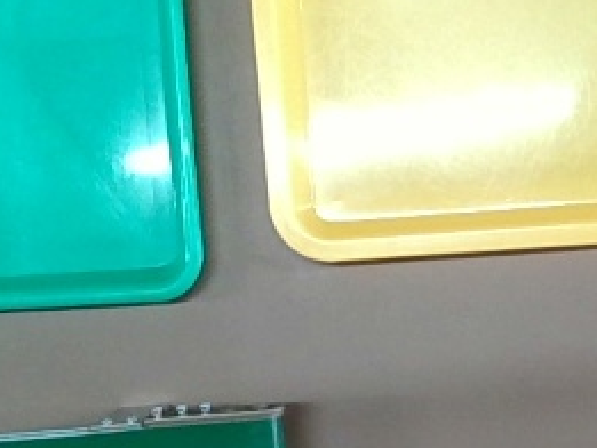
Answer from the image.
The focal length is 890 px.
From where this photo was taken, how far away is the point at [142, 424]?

52.7 cm

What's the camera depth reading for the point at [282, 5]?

57.2 cm

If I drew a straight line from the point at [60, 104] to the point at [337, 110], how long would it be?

17.9 cm

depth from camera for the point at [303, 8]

58.1 cm

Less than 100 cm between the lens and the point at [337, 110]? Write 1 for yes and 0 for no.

1

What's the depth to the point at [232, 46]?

58.9 cm

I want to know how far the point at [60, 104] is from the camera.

60.4 cm

